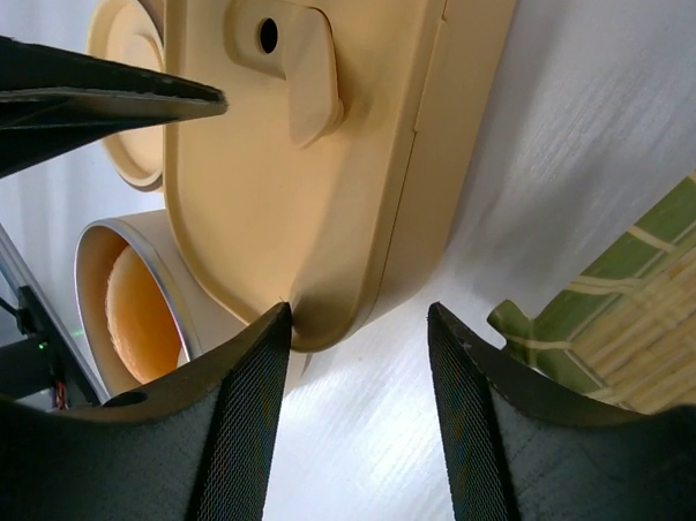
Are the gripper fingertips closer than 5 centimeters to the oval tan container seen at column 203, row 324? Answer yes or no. no
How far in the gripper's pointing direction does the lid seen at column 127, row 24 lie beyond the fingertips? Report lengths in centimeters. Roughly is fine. 17 centimeters
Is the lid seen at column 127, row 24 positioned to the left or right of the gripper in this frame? left
